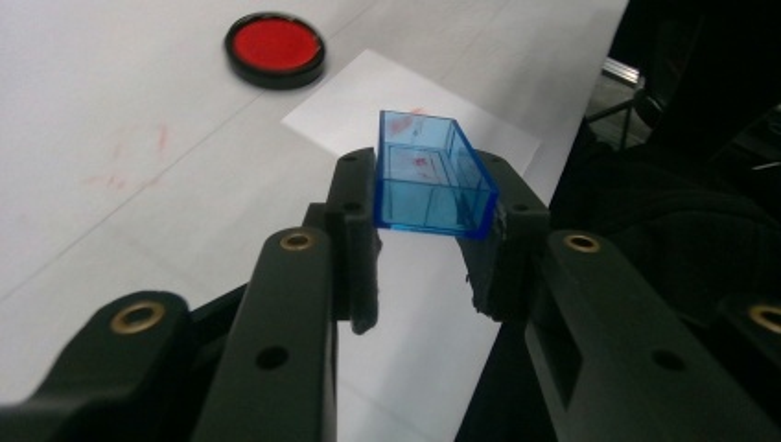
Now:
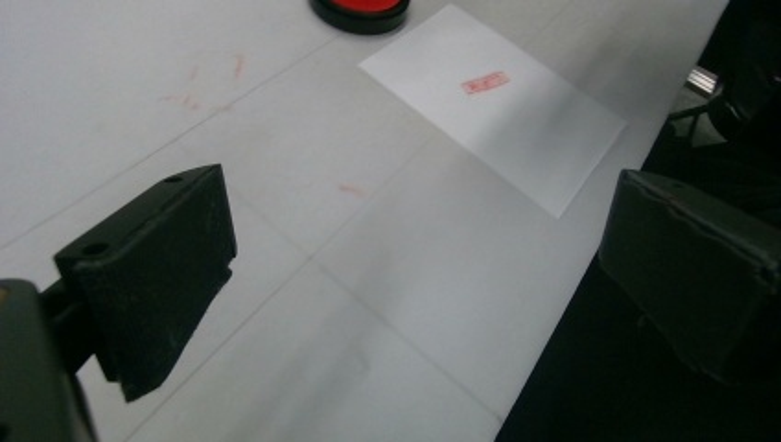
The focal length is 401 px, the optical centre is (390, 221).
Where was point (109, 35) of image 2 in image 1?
[24, 123]
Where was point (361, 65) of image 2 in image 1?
[285, 120]
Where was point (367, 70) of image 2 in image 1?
[291, 125]
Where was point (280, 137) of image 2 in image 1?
[210, 203]
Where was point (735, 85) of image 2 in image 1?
[654, 79]
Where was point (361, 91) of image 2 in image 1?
[287, 146]
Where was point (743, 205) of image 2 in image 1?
[649, 208]
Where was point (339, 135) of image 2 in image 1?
[269, 193]
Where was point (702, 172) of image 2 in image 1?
[618, 177]
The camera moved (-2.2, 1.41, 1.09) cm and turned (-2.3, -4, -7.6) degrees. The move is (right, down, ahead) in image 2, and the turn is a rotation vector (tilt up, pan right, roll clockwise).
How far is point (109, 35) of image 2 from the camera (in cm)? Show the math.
Match in image 1: (24, 123)
Lens distortion: small
With the camera's turn undone = (24, 123) rotated by (2.3, 4, 7.6) degrees = (84, 68)
Shift in y = 68 - 35 = 33 px
Pixels from centre = 68 - 221 = -153 px
Depth = (focal length * move down - pixels from centre * move ahead) / shift = (401 * 1.41 - (-153) * 1.09) / 33 = (565.41 - (-166.77)) / 33 = 732.18 / 33 = 22.2 cm
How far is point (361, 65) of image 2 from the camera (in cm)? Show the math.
Match in image 1: (285, 120)
Lens distortion: small
With the camera's turn undone = (285, 120) rotated by (2.3, 4, 7.6) degrees = (329, 93)
Shift in x = 329 - 361 = -32 px
Pixels from centre = 329 - 390 = -61 px
Depth = (focal length * move right - pixels from centre * move ahead) / shift = (401 * (-2.2) - (-61) * 1.09) / (-32) = (-882.2 - (-66.49)) / (-32) = -815.71 / (-32) = 25.5 cm
